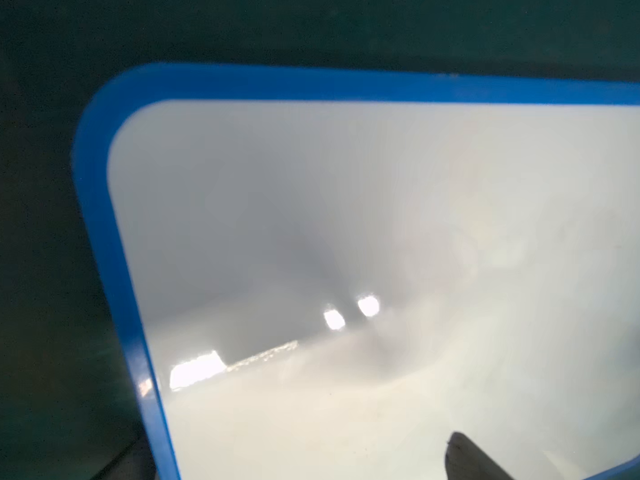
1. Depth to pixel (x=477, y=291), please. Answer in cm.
About 10.5 centimeters from the camera.
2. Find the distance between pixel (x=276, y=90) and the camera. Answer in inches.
Maybe 2.7 inches.
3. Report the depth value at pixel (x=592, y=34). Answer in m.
Around 0.086 meters.
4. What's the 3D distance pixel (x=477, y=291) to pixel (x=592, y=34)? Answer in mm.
That's roughly 71 millimeters.
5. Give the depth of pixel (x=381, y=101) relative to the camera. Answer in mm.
Approximately 74 millimeters.
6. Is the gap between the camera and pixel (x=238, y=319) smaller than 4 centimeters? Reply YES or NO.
NO.
